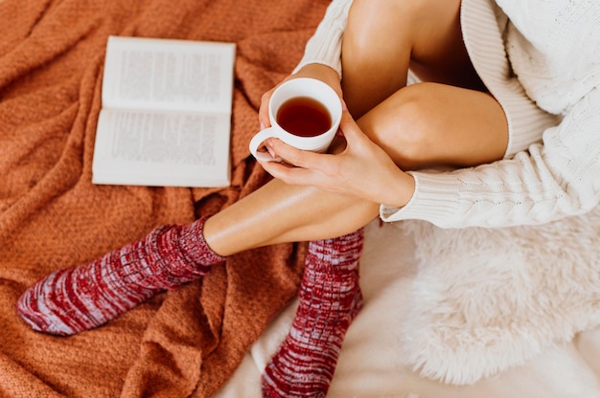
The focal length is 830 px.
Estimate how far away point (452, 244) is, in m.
1.246
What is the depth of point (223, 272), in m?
1.238
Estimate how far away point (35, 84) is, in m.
1.369
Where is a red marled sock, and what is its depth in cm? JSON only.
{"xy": [117, 280], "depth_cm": 115.8}
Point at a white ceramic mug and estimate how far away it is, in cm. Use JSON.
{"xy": [285, 102], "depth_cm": 95.3}
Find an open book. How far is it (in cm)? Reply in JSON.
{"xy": [165, 113], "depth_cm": 132.4}
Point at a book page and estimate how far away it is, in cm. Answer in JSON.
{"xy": [162, 148], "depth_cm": 129.3}
